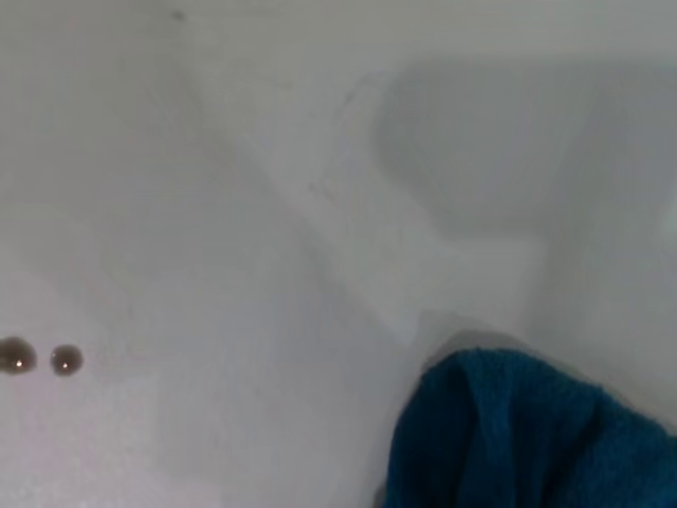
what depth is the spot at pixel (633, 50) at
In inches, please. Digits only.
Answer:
8.6
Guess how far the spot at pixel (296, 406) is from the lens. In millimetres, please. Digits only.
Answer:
191
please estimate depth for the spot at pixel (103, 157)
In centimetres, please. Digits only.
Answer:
18.2
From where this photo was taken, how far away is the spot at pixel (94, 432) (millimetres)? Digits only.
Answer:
181
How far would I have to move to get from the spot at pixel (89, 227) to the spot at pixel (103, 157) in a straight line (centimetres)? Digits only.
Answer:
2.0
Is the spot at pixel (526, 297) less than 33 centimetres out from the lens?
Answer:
yes
